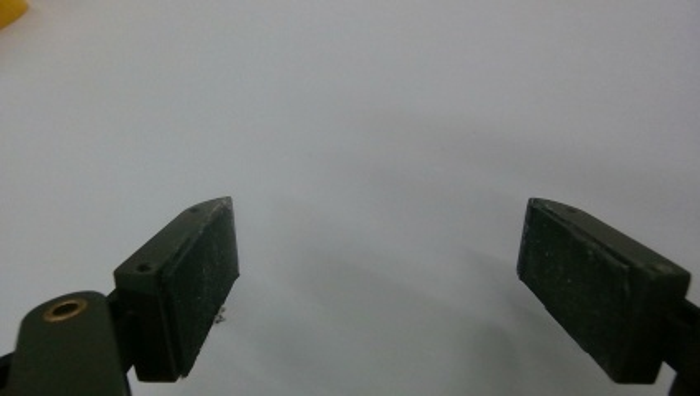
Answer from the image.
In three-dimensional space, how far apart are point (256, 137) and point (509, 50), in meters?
About 0.123 m.

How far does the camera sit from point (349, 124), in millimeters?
About 156 mm.

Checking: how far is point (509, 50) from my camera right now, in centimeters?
About 16.5 cm.

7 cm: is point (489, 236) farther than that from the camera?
Yep.

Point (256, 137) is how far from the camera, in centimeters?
About 15.9 cm.

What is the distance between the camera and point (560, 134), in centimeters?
About 13.9 cm.

